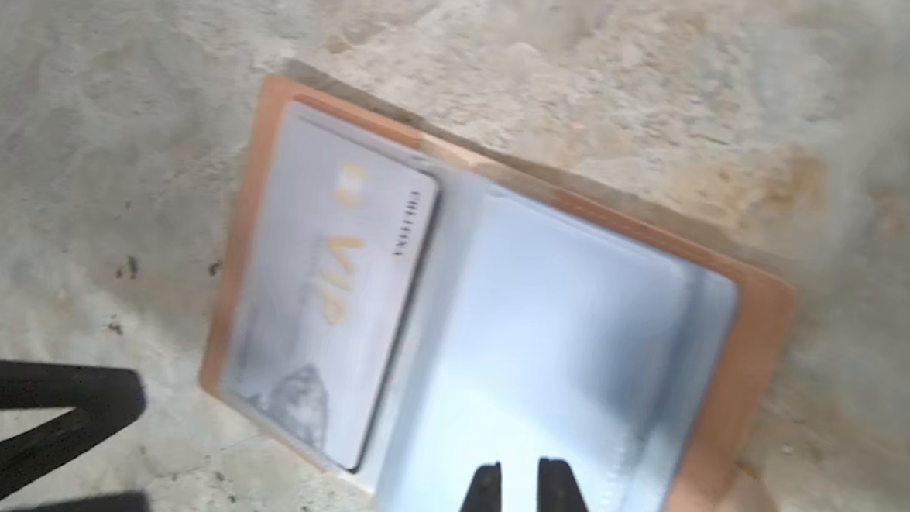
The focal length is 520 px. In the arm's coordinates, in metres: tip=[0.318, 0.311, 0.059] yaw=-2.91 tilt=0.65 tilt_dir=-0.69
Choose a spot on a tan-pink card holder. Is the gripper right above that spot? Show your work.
Tan-pink card holder: pixel (760, 338)
Going straight down, the gripper lands at: (580, 417)
Error right in the image ~ 0.041 m
Error up in the image ~ 0.021 m
Image right, in the arm's axes = (cos(yaw), sin(yaw)) = (cos(-2.91), sin(-2.91)) = (-0.973, -0.230)
Image up, in the arm's axes = (-sin(yaw), cos(yaw)) = (0.230, -0.973)
Move = error right * image right + error up * image up = 0.041 * (-0.973, -0.230) + 0.021 * (0.230, -0.973) = (-0.035, -0.030) m
Target = tip + move = (0.318, 0.311) + (-0.035, -0.030) = (0.283, 0.281) m
Length of the move = sqrt((-0.035)**2 + (-0.030)**2) = 0.046 m
Lined up (within 0.02 m)? 0.046 >= 0.02, so no
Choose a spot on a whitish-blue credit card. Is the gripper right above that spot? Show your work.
Whitish-blue credit card: pixel (331, 292)
Going straight down, the gripper lands at: (580, 417)
Error right in the image ~ -0.077 m
Error up in the image ~ 0.025 m
Image right, in the arm's axes = (cos(yaw), sin(yaw)) = (cos(-2.91), sin(-2.91)) = (-0.973, -0.230)
Image up, in the arm's axes = (-sin(yaw), cos(yaw)) = (0.230, -0.973)
Move = error right * image right + error up * image up = -0.077 * (-0.973, -0.230) + 0.025 * (0.230, -0.973) = (0.081, -0.007) m
Target = tip + move = (0.318, 0.311) + (0.081, -0.007) = (0.399, 0.304) m
Length of the move = sqrt(0.081**2 + (-0.007)**2) = 0.081 m
Lined up (within 0.02 m)? 0.081 >= 0.02, so no
